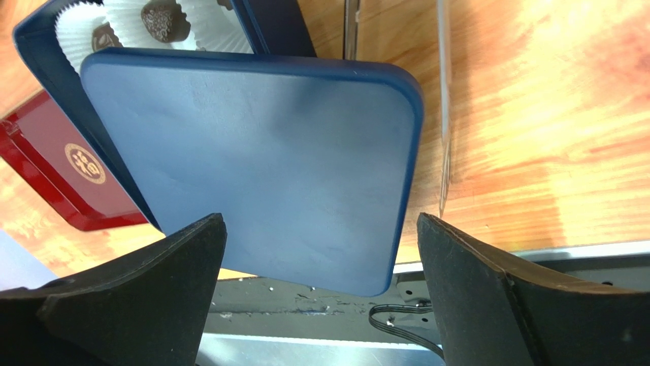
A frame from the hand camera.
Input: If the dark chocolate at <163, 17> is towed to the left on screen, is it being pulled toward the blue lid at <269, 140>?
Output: No
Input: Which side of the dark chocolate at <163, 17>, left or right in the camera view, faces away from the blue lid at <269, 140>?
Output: Left
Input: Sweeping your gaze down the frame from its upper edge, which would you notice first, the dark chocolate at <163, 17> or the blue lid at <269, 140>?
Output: The dark chocolate
